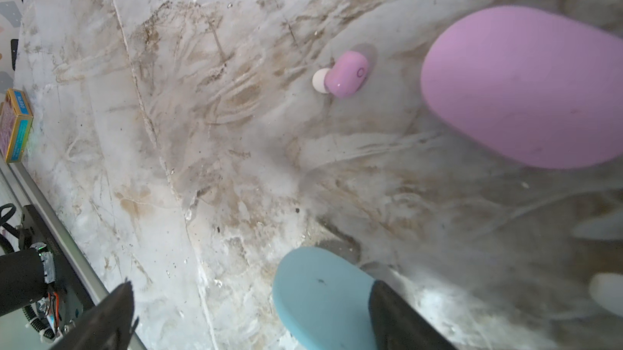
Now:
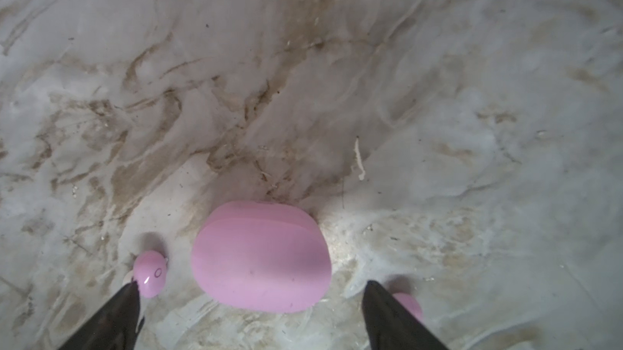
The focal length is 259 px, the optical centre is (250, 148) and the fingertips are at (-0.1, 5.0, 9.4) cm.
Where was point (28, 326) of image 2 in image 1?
[209, 88]
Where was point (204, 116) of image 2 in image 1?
out of view
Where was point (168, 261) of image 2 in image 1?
[364, 80]
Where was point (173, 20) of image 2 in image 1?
out of view
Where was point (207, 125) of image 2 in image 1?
out of view
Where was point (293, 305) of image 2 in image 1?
[536, 154]
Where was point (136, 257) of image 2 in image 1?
[335, 63]
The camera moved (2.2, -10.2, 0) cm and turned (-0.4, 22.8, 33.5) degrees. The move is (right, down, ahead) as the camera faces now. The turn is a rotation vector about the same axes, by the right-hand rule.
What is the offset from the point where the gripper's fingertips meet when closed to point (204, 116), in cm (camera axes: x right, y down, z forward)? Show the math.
Match in image 1: out of view, so can't triangulate
Depth ≈ 12.1 cm
Right of the camera = (x − centre x) × depth / focal length = (204 − 250) × 12.1 / 259 = -2.1 cm
Down from the camera = (y − centre y) × depth / focal length = (116 − 148) × 12.1 / 259 = -1.5 cm
From the fingertips = (right, down, depth) − fingertips = (-2.1, -1.5, 12.1) − (-0.1, 5.0, 9.4) = (-2.0, -6.5, 2.7) cm
Would the fingertips close on that exact spot? no
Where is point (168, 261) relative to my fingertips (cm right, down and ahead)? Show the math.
Match in image 1: (364, 80)
Lens distortion: small
Corrected for the turn = (364, 80) rotated by (0.4, -22.8, -33.5) degrees = (207, 62)
Disparity in y = 62 − 261 = -199 px
Pixels from centre = 62 − 148 = -86 px
Depth = (focal length × move down − pixels from centre × move ahead) / disparity = (259 × (-10.2) − (-86) × 0) / (-199) = (-2641.8 − 0) / (-199) = -2641.8 / (-199) = 13.3 cm
Right of the camera ≈ -4.3 cm
Down from the camera ≈ 5.4 cm
From the fingertips = (right, down, depth) − fingertips = (-4.3, 5.4, 13.3) − (-0.1, 5.0, 9.4) = (-4.2, 0.4, 3.9) cm
Would the fingertips close on that exact spot? no
